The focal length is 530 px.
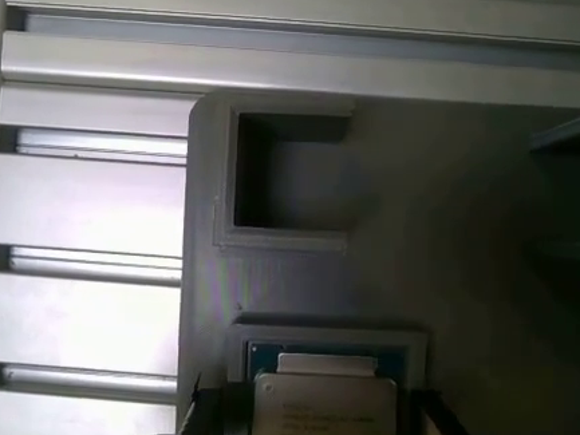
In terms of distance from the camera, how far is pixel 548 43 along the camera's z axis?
0.573 feet

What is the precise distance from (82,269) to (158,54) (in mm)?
75

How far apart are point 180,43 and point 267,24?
2.9cm

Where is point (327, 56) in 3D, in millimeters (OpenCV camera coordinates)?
(12, -52, 173)

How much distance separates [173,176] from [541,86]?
0.400ft

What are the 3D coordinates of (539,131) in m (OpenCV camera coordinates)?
(0.078, -0.027, 0.169)

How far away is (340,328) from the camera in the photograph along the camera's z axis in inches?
6.26

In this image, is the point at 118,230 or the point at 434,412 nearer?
the point at 434,412

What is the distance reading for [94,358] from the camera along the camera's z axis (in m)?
0.17

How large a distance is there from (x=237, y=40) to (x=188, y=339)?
0.10 metres

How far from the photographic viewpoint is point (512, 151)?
16.9cm

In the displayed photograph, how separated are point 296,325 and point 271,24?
0.10 m

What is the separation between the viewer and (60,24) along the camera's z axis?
17.5 centimetres

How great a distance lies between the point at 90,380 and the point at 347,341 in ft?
0.28

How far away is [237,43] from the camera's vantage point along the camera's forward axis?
17.6 cm

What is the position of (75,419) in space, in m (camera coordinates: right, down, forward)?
(-0.072, 0.068, 0.171)

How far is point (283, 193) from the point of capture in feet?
0.55

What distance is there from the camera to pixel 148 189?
173 mm

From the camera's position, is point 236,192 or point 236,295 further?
point 236,295

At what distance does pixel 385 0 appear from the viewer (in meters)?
0.17
